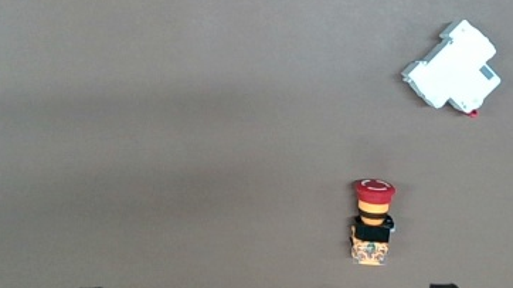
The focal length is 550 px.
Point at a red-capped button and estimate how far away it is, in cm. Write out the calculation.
Location: (374, 192)
Edge pixels: (356, 191), (394, 191)
Size in pixels = 394 − 356 = 38 px
Physical size ≈ 3.6 cm
Distance from the camera = focal length × physical size / size in pixels = 550 × 3.6 / 38 = 52.1 cm
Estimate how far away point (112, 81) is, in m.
0.53
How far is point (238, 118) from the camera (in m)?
0.54
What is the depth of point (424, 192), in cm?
54.9
